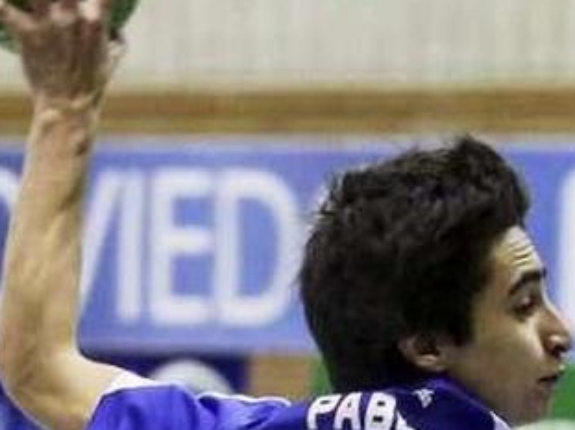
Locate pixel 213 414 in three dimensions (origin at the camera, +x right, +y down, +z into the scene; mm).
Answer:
(-95, 258, 3814)

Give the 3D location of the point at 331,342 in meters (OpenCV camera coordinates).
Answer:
(0.06, 0.16, 3.66)

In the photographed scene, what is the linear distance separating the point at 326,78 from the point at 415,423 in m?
9.55

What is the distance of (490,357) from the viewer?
359 cm

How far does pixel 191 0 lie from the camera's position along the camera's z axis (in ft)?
44.2

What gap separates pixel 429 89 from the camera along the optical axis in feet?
41.8

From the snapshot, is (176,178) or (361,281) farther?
(176,178)

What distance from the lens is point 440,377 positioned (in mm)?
3614

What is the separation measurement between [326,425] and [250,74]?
9702 millimetres

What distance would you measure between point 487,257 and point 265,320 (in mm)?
9406

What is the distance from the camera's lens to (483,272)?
3569mm

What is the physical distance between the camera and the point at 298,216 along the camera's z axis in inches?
508

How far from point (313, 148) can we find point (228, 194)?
0.48m

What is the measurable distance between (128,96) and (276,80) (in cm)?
73

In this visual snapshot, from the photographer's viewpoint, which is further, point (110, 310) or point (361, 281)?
point (110, 310)

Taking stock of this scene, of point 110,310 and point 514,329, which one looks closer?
point 514,329

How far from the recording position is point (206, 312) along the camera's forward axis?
13127mm

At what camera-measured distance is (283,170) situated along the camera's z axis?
42.6 ft

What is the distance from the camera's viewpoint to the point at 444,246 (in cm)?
354

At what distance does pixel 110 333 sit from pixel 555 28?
2.49m

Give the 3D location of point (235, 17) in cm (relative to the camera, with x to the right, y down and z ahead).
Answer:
(-23, -89, 1337)
